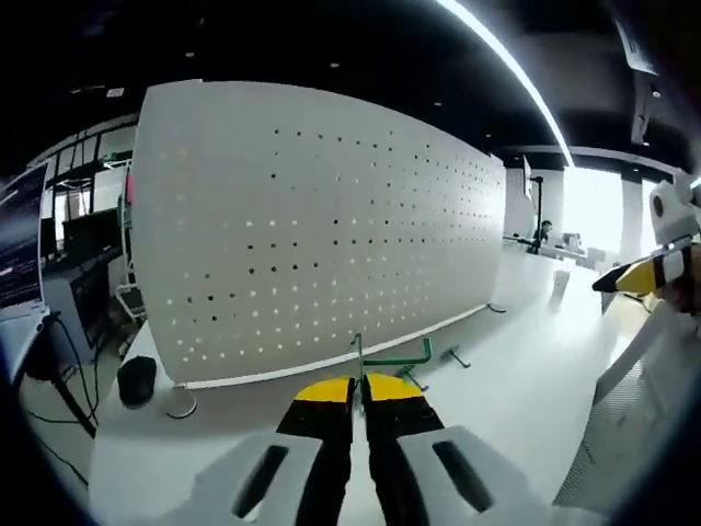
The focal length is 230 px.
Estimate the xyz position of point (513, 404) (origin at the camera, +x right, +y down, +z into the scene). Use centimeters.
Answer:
(21.2, 18.3, 21.5)

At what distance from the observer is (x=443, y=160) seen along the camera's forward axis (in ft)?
1.129

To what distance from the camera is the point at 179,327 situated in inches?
8.11

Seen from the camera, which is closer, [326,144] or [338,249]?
[326,144]

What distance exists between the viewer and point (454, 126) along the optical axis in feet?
10.680

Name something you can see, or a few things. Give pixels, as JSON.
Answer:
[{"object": "green hook", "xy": [394, 362]}]

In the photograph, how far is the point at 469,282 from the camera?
46.7cm

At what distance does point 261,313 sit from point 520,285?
887mm

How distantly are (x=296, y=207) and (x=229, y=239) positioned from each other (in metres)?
0.082

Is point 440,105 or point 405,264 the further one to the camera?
point 440,105

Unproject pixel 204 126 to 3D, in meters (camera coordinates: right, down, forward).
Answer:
(-0.158, -0.149, 0.172)

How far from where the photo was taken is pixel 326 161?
0.252m

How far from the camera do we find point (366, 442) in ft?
0.626

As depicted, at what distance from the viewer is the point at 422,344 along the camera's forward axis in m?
0.379

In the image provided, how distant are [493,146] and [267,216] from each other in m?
5.314

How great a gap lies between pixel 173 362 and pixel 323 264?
23.7 centimetres

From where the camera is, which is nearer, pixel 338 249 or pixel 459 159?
pixel 338 249

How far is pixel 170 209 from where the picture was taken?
178 mm
